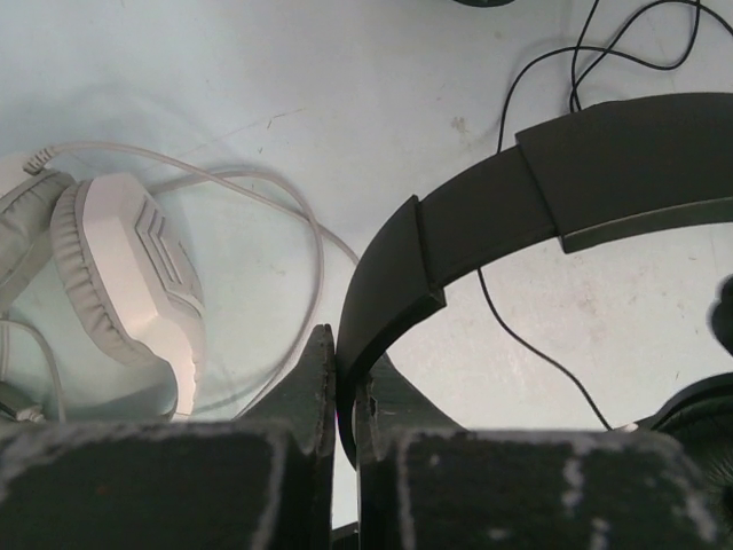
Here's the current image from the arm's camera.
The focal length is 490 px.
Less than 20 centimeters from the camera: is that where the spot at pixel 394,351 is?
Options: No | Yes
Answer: No
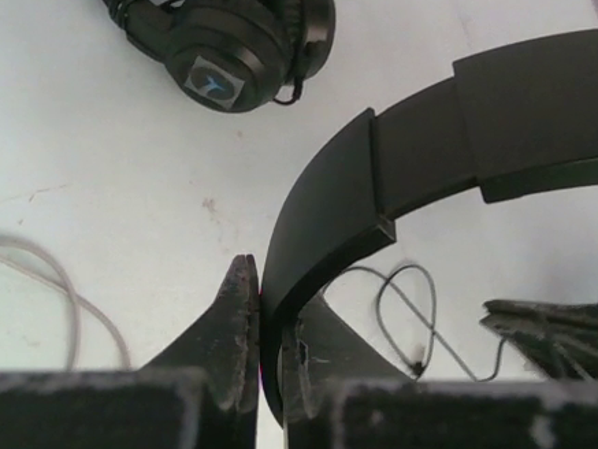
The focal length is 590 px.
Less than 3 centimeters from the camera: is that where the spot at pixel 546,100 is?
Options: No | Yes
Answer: No
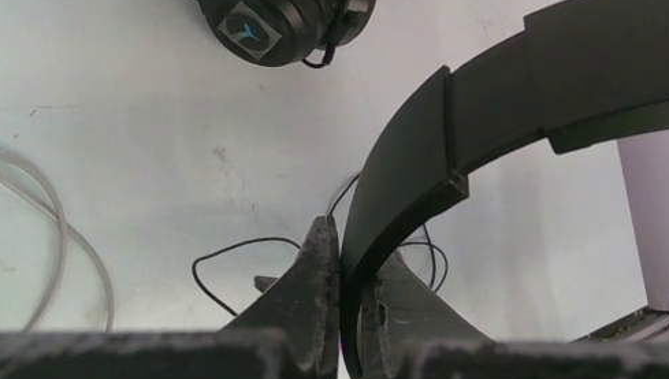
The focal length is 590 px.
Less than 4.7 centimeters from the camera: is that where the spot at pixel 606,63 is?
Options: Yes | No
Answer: No
